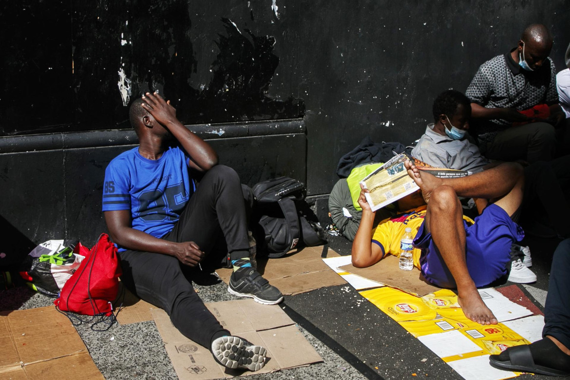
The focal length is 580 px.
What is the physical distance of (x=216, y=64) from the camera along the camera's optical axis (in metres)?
4.22

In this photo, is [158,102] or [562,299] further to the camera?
[158,102]

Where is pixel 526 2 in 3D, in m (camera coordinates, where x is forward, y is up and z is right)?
(5.45, 1.77, 2.29)

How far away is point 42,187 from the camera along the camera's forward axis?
12.5 feet

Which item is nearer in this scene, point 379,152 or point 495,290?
point 495,290

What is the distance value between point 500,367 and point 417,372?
41 centimetres

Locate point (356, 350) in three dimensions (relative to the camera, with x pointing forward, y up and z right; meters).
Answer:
(3.04, -0.85, 0.38)

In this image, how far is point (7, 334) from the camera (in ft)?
9.97

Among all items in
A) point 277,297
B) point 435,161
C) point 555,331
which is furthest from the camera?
point 435,161

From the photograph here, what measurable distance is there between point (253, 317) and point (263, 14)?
7.49 feet

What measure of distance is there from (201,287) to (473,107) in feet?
9.32

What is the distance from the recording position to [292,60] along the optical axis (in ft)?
14.8

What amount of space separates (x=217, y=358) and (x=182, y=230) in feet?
3.40

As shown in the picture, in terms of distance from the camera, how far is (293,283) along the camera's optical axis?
3.78m

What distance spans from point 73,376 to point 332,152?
2.83 m

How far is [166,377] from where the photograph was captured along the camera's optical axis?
2.73 m

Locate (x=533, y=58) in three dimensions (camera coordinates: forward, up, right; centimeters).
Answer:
(489, 112, 211)

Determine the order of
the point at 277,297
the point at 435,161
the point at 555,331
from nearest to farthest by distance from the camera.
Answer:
the point at 555,331 < the point at 277,297 < the point at 435,161

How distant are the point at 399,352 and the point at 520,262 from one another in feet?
4.65

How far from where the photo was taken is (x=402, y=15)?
4895 millimetres

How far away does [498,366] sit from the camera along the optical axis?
286 centimetres

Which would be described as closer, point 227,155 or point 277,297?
point 277,297

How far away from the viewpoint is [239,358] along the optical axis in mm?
2727
